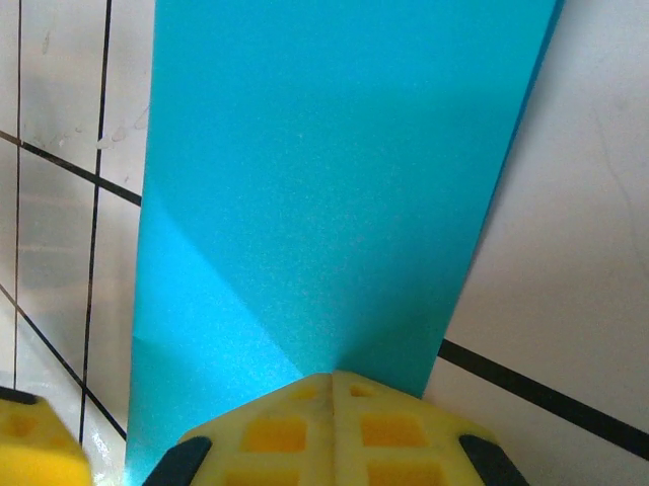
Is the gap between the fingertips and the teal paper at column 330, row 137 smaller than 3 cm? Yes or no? No.
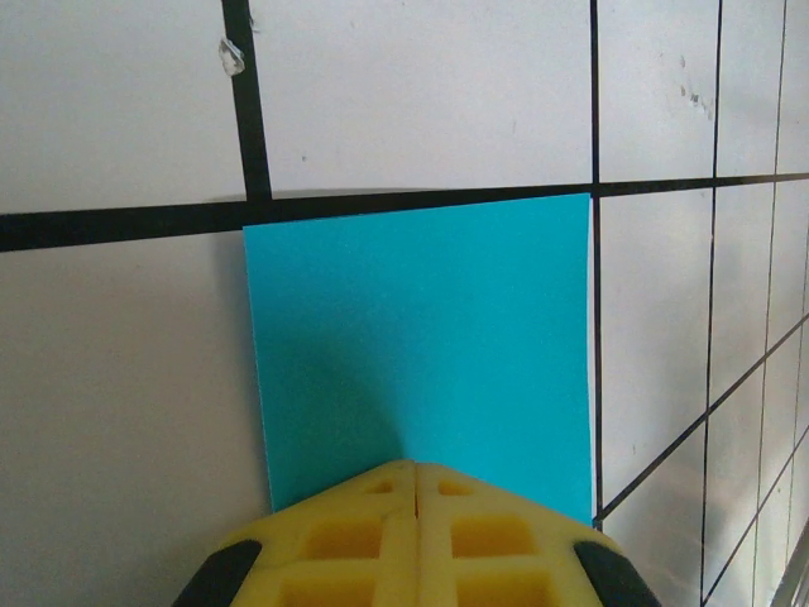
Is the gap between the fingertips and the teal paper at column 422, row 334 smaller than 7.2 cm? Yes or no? Yes.
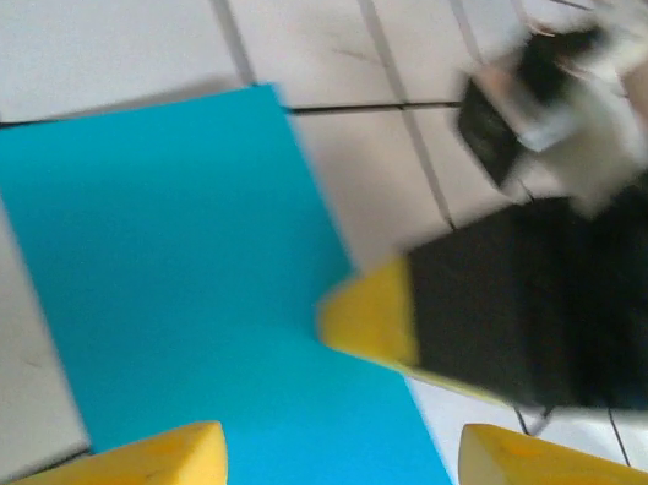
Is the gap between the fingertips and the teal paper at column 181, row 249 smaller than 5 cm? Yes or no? No.
